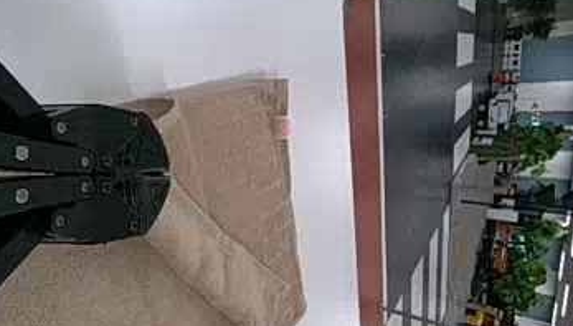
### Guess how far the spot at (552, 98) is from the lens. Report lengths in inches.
470.1 in, roughly.

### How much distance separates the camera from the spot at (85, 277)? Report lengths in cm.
Approximately 24.9 cm.

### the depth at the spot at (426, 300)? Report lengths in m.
Somewhere near 5.140 m.

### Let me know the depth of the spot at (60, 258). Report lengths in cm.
Around 23.5 cm.

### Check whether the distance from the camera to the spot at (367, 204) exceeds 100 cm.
Yes

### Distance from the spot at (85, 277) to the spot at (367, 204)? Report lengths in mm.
2855 mm or so.

